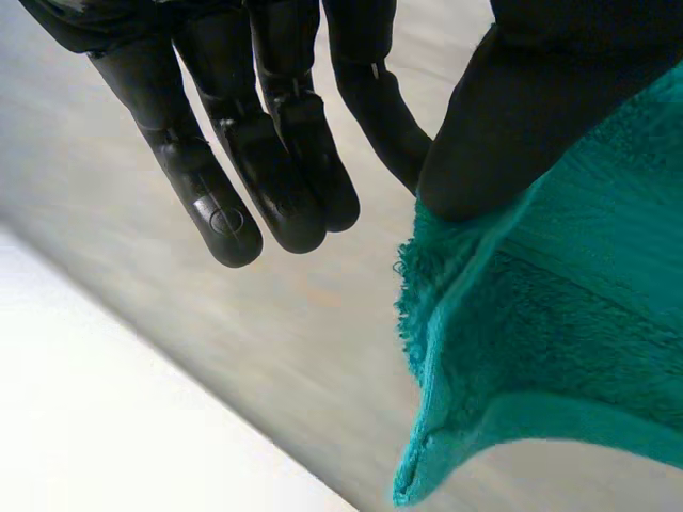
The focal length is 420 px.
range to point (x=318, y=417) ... 59.0 centimetres
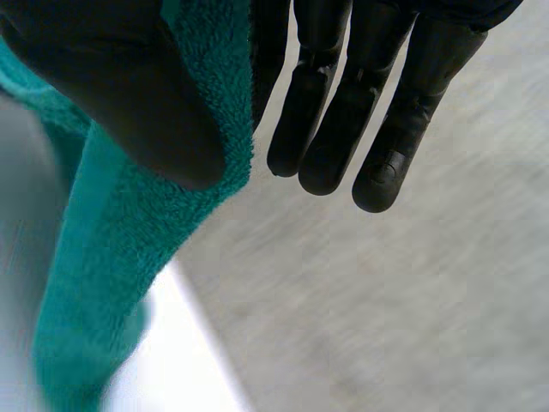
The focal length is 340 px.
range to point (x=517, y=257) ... 47.2 centimetres
